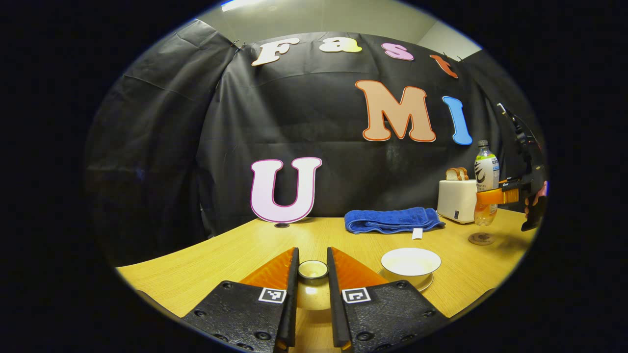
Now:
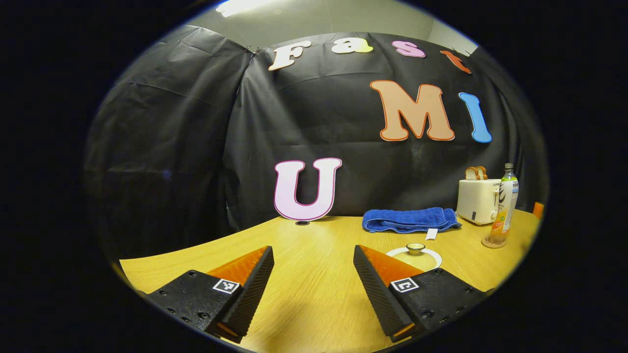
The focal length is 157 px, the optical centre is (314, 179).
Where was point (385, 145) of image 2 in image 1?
[367, 145]
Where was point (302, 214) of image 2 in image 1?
[281, 216]
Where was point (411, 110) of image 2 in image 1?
[395, 111]
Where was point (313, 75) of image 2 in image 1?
[297, 72]
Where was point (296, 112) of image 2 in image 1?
[276, 108]
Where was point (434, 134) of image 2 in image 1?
[416, 135]
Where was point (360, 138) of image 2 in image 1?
[342, 138]
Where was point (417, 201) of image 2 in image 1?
[397, 201]
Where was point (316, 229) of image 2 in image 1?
[297, 232]
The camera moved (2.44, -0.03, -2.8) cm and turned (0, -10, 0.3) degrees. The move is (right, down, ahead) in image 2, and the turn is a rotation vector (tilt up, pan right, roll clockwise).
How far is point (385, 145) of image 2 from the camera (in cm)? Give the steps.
Match in image 1: (367, 145)
Lens distortion: too large to triangulate
Depth by eye ≈ 59.4 cm
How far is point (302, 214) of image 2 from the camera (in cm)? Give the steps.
Match in image 1: (281, 216)
Lens distortion: too large to triangulate
Depth by eye ≈ 61.9 cm
